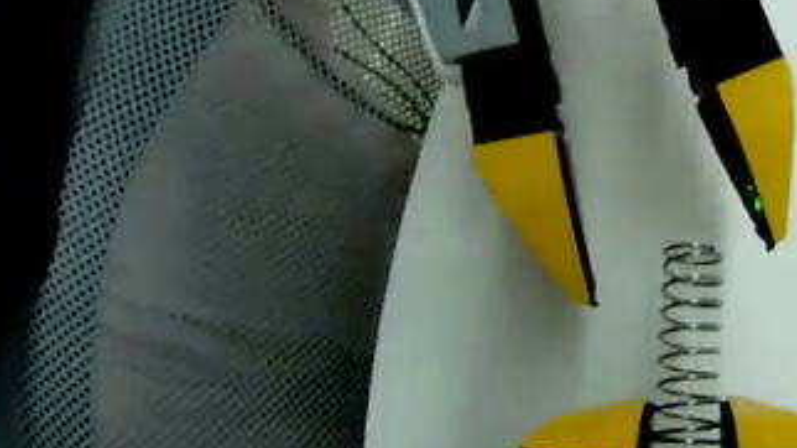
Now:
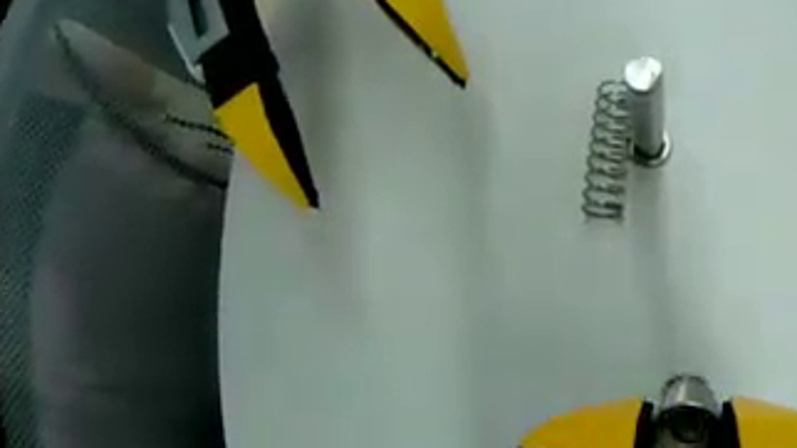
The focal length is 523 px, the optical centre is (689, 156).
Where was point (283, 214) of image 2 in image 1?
hidden
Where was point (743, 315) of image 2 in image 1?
out of view
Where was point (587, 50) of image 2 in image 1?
out of view
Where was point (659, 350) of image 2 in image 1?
out of view
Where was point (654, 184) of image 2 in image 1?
out of view
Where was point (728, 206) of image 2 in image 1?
out of view
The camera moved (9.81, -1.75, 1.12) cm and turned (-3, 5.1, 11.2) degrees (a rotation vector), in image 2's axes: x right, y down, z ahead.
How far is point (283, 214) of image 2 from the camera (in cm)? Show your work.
In image 1: hidden, so can't triangulate
Estimated depth ≈ 18.6 cm
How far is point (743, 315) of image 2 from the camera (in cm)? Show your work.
In image 1: out of view, so can't triangulate
Estimated depth ≈ 18.3 cm
